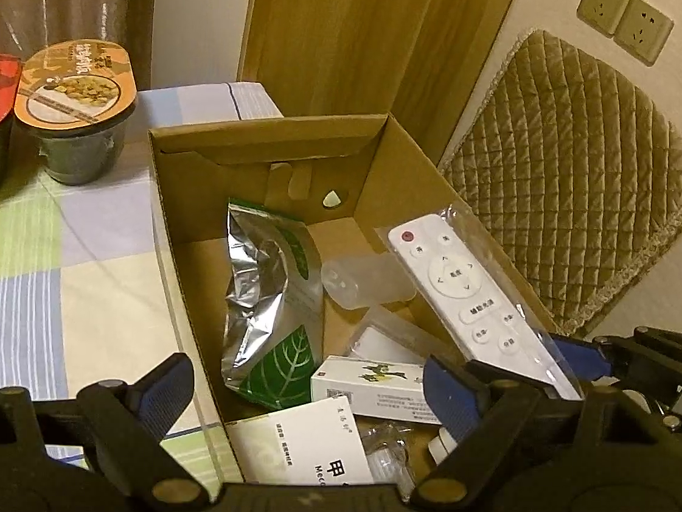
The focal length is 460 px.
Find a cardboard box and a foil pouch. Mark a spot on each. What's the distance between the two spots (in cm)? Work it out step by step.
Cardboard box: at (286, 166), depth ≈ 38.4 cm
Foil pouch: at (273, 329), depth ≈ 31.1 cm
Offset across the image ≈ 12.7 cm
Depth offset = 38.4 − 31.1 = 7.3 cm
Distance = √(offset across the image² + depth offset²) = √(12.7² + 7.3²) = 14.6 cm
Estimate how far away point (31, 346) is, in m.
0.311
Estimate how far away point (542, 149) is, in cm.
68.1
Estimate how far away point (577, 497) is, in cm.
5.2
